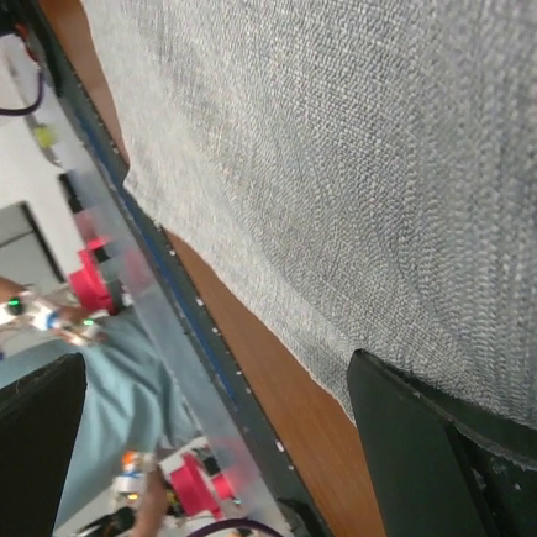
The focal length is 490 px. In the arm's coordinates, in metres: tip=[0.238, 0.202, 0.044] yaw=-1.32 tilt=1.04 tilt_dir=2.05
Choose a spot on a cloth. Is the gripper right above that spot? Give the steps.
Cloth: pixel (399, 157)
Where the gripper would land: (317, 305)
Gap right in the picture ≈ 0.006 m
Gap up in the picture ≈ 0.072 m
Picture right, in the arm's axes = (cos(yaw), sin(yaw)) = (cos(-1.32), sin(-1.32)) = (0.248, -0.969)
Picture up, in the arm's axes = (-sin(yaw), cos(yaw)) = (0.969, 0.248)
Move = gap right × picture right + gap up × picture up = 0.006 × (0.248, -0.969) + 0.072 × (0.969, 0.248) = (0.071, 0.012) m
Goal = tip + move = (0.238, 0.202) + (0.071, 0.012) = (0.309, 0.214) m
Distance to move = √(0.071² + 0.012²) = 0.072 m
Lined up (within 0.02 m)? 0.072 ≥ 0.02, so no
